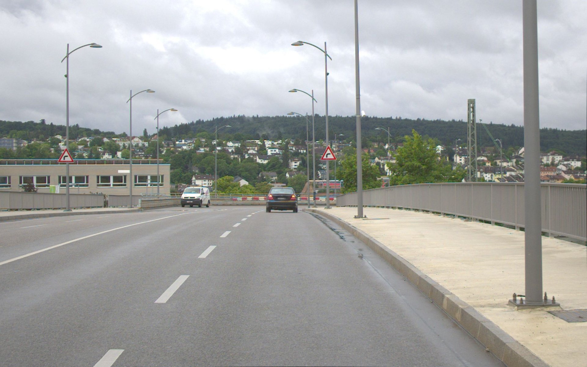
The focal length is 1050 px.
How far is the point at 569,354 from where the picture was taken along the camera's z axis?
8.14m

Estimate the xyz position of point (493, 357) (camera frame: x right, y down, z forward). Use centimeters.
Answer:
(168, 147, 873)

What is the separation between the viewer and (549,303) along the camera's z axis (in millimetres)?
9829

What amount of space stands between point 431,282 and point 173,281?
3.46 metres

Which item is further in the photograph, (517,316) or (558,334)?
(517,316)

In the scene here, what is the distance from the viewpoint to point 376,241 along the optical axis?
69.3ft

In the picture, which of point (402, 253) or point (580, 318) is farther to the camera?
point (402, 253)

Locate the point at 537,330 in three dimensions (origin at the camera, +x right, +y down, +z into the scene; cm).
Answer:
(217, 132, 924)

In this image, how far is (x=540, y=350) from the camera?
8379 mm

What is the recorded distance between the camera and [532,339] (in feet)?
28.9

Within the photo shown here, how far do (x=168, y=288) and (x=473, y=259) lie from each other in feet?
16.2

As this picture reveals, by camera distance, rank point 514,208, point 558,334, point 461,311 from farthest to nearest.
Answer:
point 514,208
point 461,311
point 558,334

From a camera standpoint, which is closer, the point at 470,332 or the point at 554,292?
the point at 470,332

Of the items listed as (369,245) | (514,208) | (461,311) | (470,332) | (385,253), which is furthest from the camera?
(514,208)

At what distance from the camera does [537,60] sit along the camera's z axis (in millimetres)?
9777

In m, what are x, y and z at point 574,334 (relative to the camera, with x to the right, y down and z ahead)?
(2.44, 1.33, 9.04)

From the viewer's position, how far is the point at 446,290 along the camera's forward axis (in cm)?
1217

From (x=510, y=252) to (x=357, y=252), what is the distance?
325 centimetres

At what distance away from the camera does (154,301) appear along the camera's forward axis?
12.1 meters

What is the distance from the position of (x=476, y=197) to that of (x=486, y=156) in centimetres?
4472

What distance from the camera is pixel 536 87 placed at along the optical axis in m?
9.81

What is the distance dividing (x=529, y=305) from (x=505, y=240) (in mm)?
8616

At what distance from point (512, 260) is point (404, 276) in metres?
1.63
